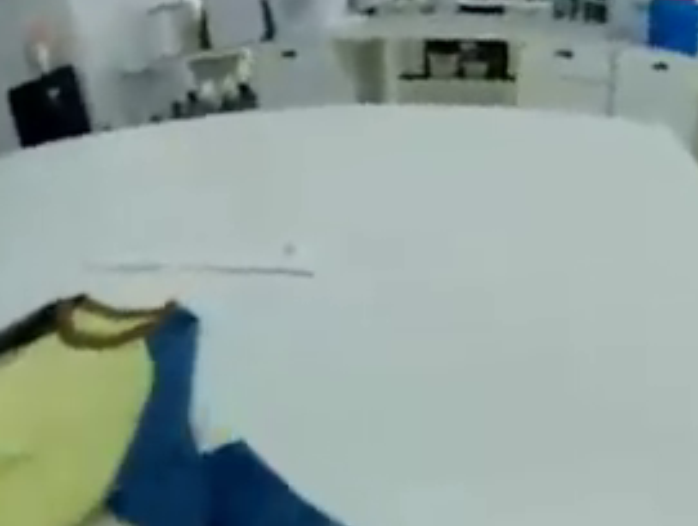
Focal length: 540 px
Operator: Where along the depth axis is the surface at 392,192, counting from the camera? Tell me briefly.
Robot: That's 66 cm.
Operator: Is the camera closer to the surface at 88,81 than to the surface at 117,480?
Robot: no
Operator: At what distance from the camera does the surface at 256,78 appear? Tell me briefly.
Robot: The camera is 248 cm from the surface at 256,78.
